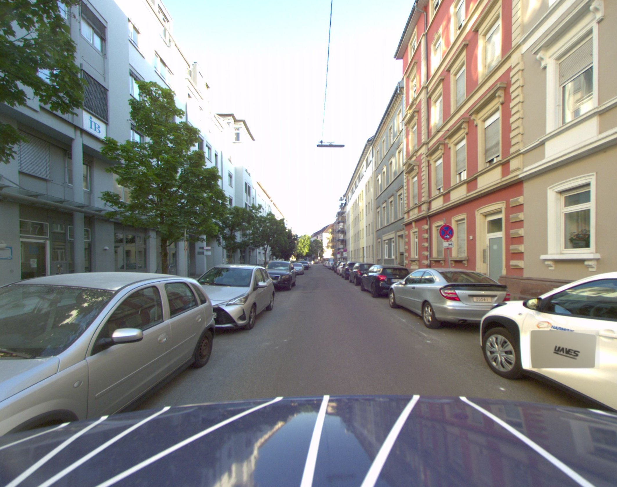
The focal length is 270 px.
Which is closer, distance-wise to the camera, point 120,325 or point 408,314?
point 120,325

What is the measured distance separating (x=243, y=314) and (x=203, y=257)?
2054 centimetres

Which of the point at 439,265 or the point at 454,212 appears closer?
the point at 454,212

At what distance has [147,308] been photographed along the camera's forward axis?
9.90ft

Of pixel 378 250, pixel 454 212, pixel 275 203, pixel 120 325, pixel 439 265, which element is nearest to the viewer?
pixel 120 325

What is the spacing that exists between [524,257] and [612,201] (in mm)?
2943

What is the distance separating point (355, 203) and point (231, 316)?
4249 cm

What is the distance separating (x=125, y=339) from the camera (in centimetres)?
269

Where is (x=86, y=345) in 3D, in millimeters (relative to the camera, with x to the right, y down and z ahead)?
(-1813, 847, 2272)

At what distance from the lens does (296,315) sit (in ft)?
27.8

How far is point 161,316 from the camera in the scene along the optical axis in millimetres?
3253

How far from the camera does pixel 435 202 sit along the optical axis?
14.8 meters

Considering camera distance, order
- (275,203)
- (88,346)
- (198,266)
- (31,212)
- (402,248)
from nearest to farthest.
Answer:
(88,346) < (31,212) < (402,248) < (198,266) < (275,203)

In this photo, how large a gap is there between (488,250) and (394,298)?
5293mm

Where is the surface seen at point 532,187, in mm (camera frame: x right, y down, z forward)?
(7082, -1749, 7975)

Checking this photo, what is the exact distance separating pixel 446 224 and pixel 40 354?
14.9 m

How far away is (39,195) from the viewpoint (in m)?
10.5

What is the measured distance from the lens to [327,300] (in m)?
11.1

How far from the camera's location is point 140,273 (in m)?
15.7

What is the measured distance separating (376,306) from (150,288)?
7.78 metres

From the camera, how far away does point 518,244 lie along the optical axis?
8.48m

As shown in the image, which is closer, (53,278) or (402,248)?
(53,278)

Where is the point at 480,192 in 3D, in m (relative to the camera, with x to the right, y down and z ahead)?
(7.10, -2.07, 10.56)
